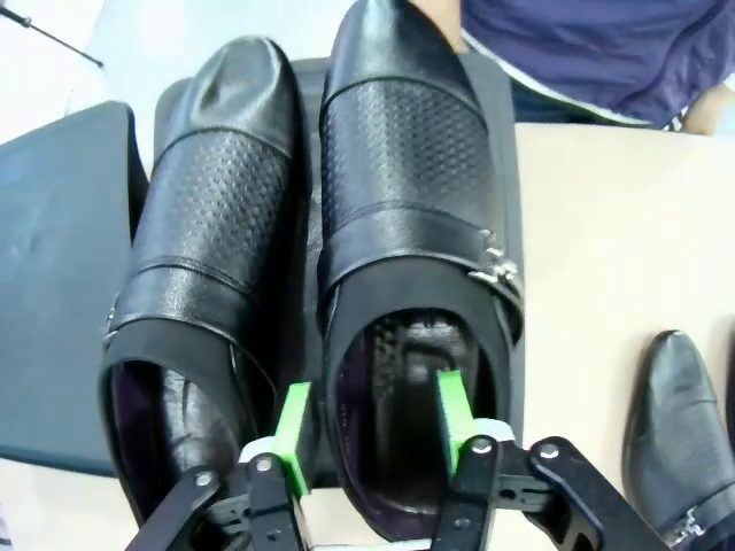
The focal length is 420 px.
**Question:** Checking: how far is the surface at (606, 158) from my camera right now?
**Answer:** 32.9 cm.

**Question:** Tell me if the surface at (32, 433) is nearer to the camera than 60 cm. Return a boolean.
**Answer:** True

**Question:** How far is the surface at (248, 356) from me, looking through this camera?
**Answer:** 14.7 cm.

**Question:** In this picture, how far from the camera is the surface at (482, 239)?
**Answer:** 15.1 cm.

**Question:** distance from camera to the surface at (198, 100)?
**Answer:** 18.3 cm.

